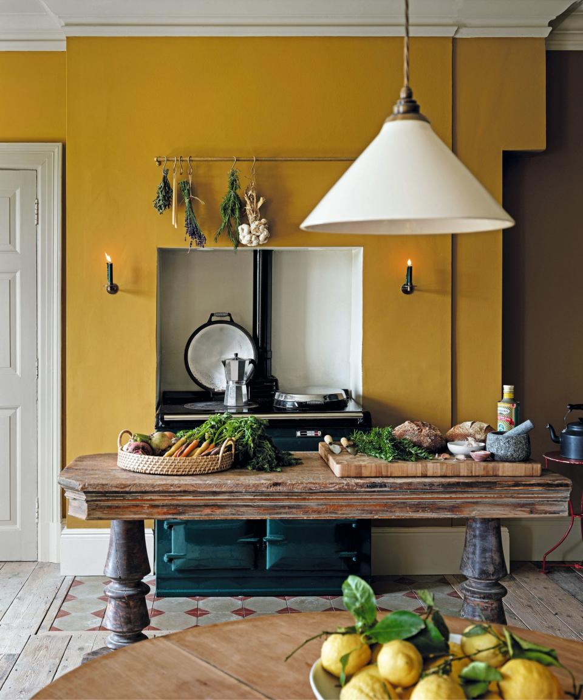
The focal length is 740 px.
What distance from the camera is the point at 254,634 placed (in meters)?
1.61

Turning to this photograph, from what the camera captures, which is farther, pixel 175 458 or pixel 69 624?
pixel 69 624

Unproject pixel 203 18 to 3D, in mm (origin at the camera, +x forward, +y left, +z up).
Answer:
(4117, 493, 1848)

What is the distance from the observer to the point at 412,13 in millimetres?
4133

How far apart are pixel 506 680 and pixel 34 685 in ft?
7.81

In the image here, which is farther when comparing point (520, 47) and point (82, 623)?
point (520, 47)

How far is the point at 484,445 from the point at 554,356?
1.90 meters

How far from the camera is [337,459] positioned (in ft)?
8.97

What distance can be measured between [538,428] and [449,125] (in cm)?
189

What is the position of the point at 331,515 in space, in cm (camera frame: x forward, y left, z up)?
(257, -14, -58)

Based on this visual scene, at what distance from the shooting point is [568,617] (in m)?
3.62

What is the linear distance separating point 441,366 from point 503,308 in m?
0.60

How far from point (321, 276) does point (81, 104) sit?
1728 millimetres

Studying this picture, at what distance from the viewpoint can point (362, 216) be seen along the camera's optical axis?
50.0 inches

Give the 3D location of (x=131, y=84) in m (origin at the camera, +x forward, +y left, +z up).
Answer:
(4.18, 0.91, 1.51)

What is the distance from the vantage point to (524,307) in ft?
14.8

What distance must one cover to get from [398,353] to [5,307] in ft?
7.78

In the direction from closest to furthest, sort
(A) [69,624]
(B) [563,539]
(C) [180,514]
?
(C) [180,514] → (A) [69,624] → (B) [563,539]

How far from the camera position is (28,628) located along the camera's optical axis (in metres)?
3.47

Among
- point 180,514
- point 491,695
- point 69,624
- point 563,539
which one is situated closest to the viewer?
point 491,695

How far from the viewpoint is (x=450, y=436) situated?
3164mm

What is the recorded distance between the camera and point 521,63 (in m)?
4.23
